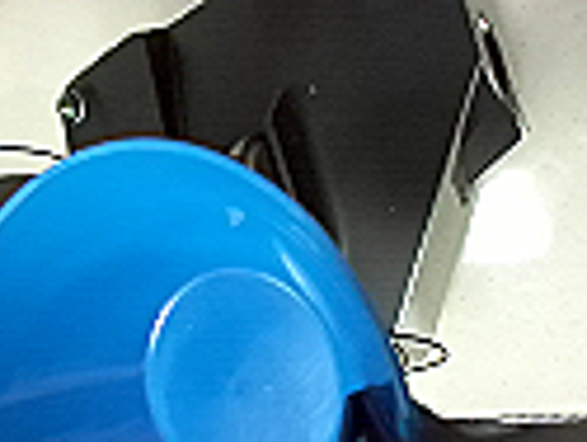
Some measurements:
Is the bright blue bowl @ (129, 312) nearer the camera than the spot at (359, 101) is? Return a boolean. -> True
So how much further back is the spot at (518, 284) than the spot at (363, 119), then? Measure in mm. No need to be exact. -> 223
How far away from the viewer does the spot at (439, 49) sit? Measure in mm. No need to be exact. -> 410
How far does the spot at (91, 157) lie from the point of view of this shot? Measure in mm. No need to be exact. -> 141
